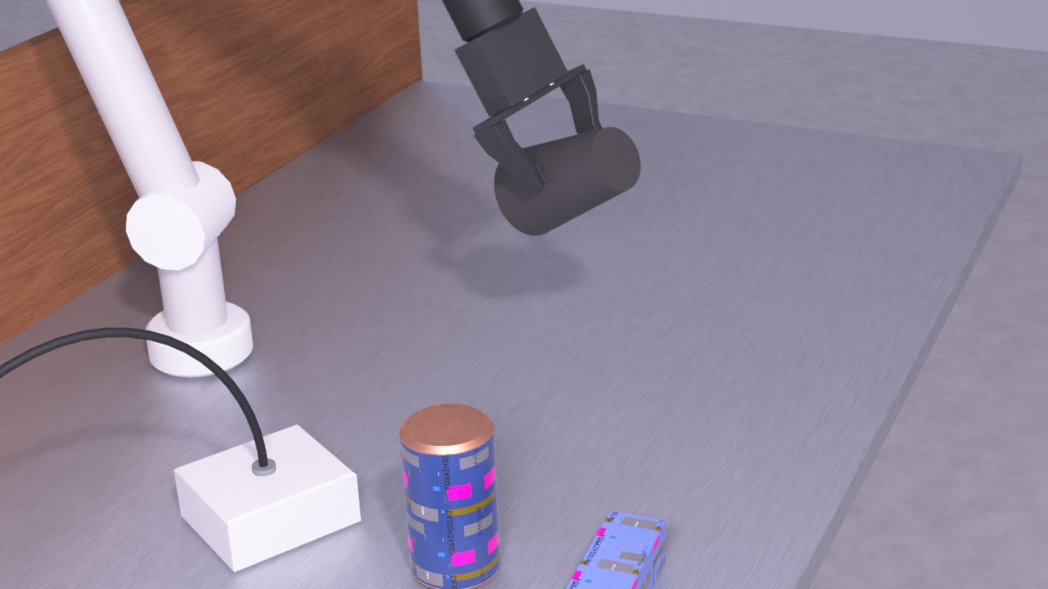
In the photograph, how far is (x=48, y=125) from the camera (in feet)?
5.034

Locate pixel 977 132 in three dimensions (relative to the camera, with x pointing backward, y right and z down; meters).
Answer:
(-4.503, 1.272, -0.455)

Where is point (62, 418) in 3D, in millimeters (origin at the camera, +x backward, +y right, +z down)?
(-1395, -400, 108)

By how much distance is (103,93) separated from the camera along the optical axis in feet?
4.463

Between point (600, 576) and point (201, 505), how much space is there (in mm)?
312

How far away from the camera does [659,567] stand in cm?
115.8

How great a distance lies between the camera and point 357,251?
1687 millimetres

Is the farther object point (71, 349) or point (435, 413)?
point (71, 349)

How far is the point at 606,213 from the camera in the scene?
1752 millimetres

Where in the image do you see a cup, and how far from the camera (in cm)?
(569,179), 130.0 cm

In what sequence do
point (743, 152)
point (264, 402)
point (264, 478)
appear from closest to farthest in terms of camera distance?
1. point (264, 478)
2. point (264, 402)
3. point (743, 152)

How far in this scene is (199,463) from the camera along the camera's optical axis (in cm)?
123.4

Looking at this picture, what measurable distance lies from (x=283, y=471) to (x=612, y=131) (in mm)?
377

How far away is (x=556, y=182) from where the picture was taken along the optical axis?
131.0 cm

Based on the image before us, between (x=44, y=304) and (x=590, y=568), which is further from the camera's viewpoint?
(x=44, y=304)

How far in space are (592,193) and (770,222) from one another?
46.6 cm

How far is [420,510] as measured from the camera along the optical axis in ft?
3.688

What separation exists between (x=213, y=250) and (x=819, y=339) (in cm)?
55.5
